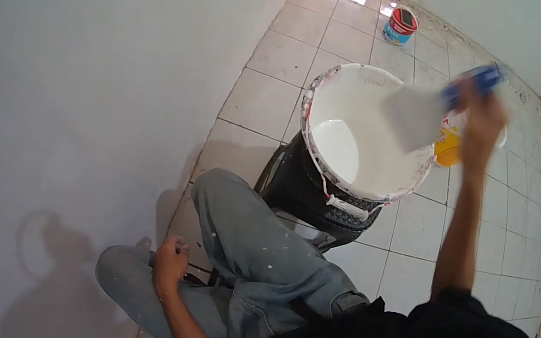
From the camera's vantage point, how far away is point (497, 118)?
21.2cm

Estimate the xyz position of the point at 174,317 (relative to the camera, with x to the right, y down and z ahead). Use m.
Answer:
(-0.174, 0.257, 0.384)

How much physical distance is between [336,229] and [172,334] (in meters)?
0.446

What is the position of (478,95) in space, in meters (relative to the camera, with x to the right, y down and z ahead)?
(0.229, -0.080, 0.216)

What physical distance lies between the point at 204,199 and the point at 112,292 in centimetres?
28.6

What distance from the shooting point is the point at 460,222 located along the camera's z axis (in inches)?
10.95

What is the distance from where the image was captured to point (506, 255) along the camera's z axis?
105.9cm

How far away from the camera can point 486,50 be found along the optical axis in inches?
65.28

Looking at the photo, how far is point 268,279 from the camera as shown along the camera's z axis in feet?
1.517

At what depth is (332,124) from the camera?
63.3 centimetres

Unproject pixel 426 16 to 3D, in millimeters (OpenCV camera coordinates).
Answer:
(1249, -1259, 1604)

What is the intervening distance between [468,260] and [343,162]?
0.393 m

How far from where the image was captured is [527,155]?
1320 millimetres

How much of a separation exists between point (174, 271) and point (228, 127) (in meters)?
0.788

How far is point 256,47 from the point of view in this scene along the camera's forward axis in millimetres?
1280

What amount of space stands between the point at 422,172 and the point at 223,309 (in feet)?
1.544

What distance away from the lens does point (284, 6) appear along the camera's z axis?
4.583 feet

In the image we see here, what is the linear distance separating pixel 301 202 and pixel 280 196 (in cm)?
6.6
